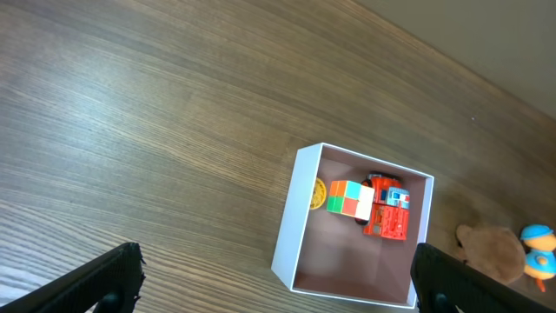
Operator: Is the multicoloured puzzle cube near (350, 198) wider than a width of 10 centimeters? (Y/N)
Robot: N
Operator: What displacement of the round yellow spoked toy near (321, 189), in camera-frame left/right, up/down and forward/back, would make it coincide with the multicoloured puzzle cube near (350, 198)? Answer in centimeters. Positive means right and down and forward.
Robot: (3.7, 0.9, -3.8)
